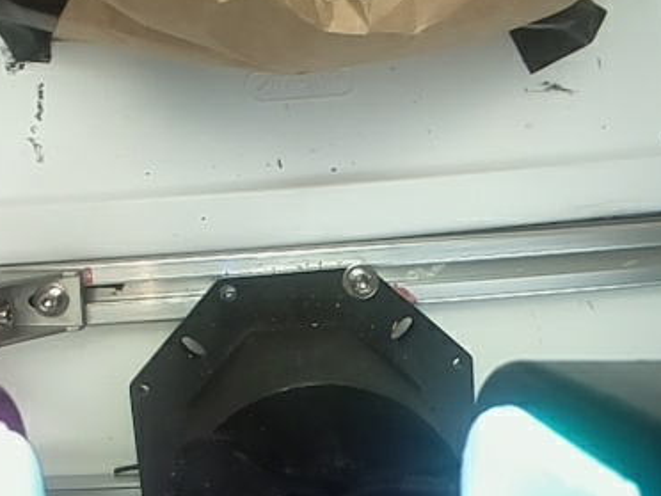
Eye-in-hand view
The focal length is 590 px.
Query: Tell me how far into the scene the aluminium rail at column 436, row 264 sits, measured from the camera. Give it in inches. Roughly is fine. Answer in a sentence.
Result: Seen from the camera, the aluminium rail at column 436, row 264 lies at a depth of 11 in.
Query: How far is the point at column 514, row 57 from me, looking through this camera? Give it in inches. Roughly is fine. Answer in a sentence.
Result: The distance between the lens and the point at column 514, row 57 is 11 in.
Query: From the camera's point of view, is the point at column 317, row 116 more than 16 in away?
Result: no
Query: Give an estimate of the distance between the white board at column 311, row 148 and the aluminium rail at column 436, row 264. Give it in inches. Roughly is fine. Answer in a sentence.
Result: As the crow flies, the white board at column 311, row 148 to the aluminium rail at column 436, row 264 is 3 in.
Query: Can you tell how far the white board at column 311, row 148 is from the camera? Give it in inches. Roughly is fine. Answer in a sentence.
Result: From the lens, the white board at column 311, row 148 is about 11 in away.
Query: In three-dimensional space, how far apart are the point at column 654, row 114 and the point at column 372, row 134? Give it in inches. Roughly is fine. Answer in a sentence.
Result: Measured in 3D, the distance from the point at column 654, row 114 to the point at column 372, row 134 is 5 in.
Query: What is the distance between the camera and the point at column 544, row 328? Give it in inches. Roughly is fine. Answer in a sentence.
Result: The depth at the point at column 544, row 328 is 11 in.
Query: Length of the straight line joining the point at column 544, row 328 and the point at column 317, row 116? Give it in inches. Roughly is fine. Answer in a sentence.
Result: Measured in 3D, the distance from the point at column 544, row 328 to the point at column 317, row 116 is 6 in.
